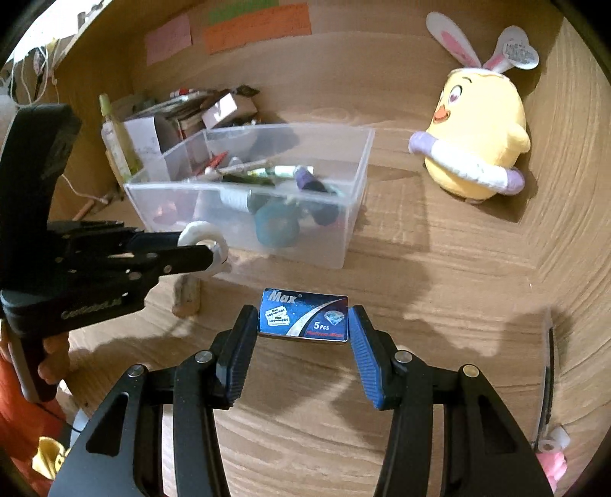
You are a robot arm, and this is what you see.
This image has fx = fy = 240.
Along the optical axis, the worktop at pixel (439, 306) is offset behind the spot at (380, 395) by 9.8cm.
Between the blue box at pixel (304, 319) and the spot at (244, 97), the greater distance from the camera belongs to the spot at (244, 97).
In the comparison between the spot at (152, 136) and the spot at (297, 455), the closer to the camera is the spot at (297, 455).
The spot at (103, 281) has a depth from the camera of 8.3cm.
Seen from the camera, the spot at (379, 420) lies at a depth of 11.1cm.
The spot at (262, 423) has a depth from the camera of 11.7cm.
